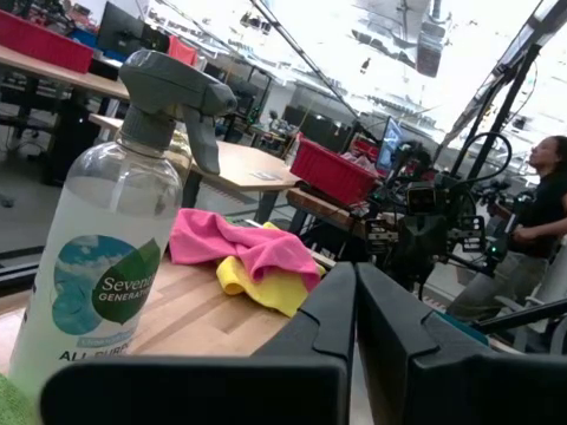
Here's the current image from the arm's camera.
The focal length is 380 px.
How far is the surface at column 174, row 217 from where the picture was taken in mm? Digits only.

275

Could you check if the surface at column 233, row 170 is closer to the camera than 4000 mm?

yes

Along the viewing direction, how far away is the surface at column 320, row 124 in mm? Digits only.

5334

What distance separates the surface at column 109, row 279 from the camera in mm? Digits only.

252

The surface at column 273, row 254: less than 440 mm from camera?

no

